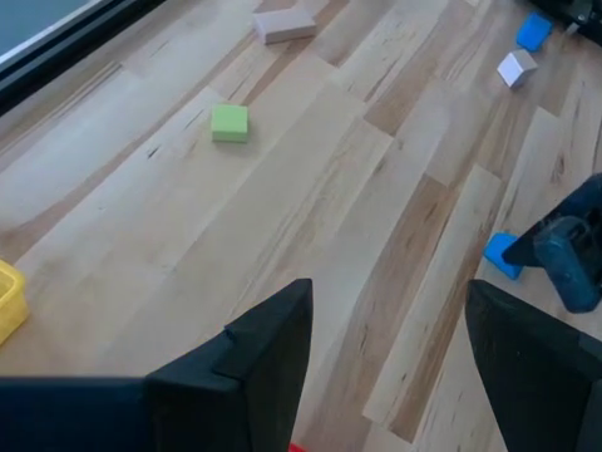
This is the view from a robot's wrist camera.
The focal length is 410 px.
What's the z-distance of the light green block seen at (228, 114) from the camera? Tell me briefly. I'd say 14.3 inches.
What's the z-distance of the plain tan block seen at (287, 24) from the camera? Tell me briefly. I'd say 17.5 inches.
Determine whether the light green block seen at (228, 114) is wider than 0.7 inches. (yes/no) yes
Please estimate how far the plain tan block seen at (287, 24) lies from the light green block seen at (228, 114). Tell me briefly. I'd say 6.0 inches.
